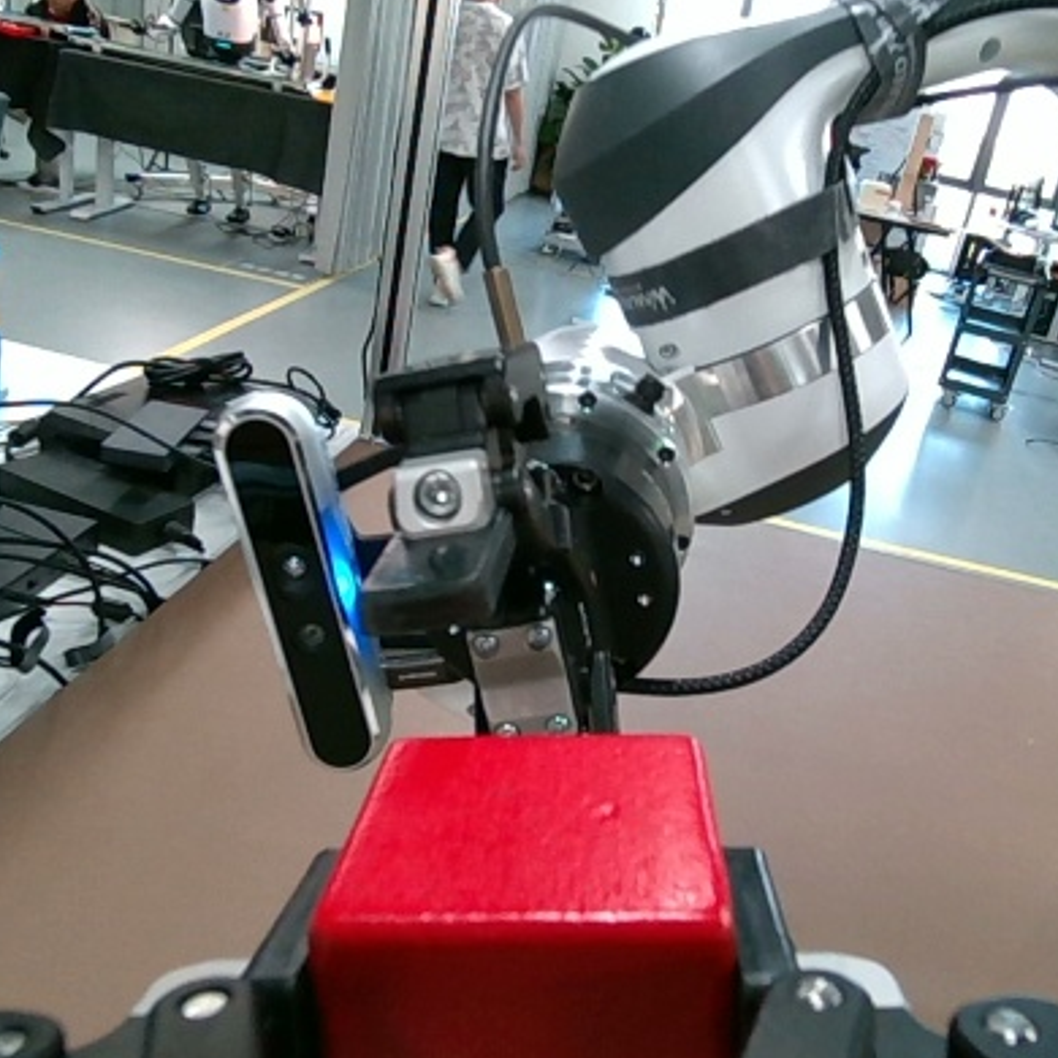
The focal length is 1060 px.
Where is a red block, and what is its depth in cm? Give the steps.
Pixel: (524, 948)
Edge pixels: (313, 939), (733, 939)
Apparent size = 733 - 313 = 420 px
True size: about 4.8 cm
Depth = focal length * true size / apparent size = 1060 * 4.8 / 420 = 12.1 cm
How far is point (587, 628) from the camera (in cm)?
36.1
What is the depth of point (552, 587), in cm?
34.5
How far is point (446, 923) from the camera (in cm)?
11.9
